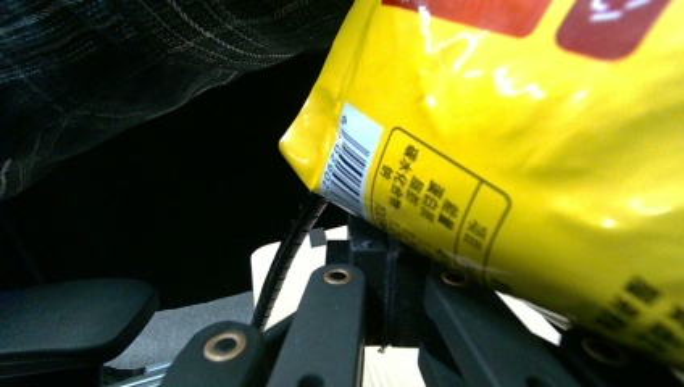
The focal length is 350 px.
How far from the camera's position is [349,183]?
7.8cm

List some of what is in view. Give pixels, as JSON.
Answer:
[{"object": "barcode", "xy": [350, 162]}]

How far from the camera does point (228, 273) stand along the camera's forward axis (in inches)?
41.91

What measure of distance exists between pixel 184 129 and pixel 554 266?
33.05 inches

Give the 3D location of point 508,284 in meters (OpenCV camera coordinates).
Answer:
(0.031, 0.017, 0.065)

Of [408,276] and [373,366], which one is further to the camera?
[373,366]

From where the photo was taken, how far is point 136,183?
814 millimetres

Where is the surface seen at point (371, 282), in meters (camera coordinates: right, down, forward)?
(0.007, 0.021, 0.084)

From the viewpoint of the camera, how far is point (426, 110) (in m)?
0.06

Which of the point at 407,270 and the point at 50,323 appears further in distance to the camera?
the point at 50,323

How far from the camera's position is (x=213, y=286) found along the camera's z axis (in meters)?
1.07

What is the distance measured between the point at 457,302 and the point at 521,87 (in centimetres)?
4.2

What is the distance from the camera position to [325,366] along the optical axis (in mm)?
53

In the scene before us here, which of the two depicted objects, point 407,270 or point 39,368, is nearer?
point 407,270

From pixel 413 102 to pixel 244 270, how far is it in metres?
1.08

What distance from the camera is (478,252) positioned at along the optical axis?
64 millimetres

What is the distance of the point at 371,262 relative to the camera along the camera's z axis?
8.3 cm

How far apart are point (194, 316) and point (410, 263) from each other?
1424 millimetres
